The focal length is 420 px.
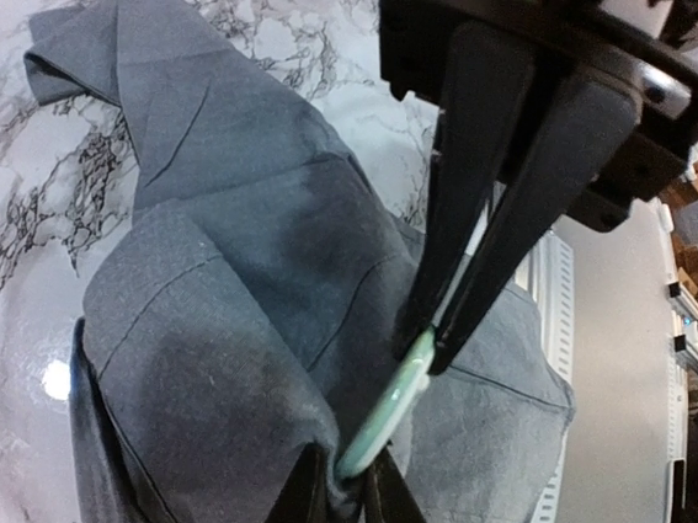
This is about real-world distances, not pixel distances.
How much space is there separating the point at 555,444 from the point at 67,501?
364 millimetres

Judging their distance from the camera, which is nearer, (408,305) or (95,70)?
(408,305)

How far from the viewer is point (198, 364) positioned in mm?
107

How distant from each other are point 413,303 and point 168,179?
7.49 inches

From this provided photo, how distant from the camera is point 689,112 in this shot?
0.08 meters

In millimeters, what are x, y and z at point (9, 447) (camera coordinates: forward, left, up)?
(150, 171, -96)

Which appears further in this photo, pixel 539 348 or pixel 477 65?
pixel 539 348

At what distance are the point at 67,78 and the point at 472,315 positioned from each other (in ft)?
0.93

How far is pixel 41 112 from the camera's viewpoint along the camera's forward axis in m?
0.21

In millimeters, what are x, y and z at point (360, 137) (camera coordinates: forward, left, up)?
(329, -9, 100)

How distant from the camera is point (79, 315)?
0.628 ft

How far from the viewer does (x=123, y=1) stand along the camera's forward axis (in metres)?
0.24

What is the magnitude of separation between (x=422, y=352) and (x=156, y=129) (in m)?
0.22

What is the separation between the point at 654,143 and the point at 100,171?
0.876 feet

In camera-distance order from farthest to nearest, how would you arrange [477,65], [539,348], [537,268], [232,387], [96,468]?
[537,268], [539,348], [96,468], [232,387], [477,65]

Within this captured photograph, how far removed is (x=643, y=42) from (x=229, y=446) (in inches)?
5.95

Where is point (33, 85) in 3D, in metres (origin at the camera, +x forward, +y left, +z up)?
(0.205, 0.208, 0.114)

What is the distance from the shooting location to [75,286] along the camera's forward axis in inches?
7.64

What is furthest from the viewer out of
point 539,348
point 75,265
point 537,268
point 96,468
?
point 537,268

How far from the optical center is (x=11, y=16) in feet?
0.67

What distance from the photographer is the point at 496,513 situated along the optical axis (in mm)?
237

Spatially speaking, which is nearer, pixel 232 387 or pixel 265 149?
pixel 232 387

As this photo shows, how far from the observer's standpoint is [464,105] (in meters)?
0.09
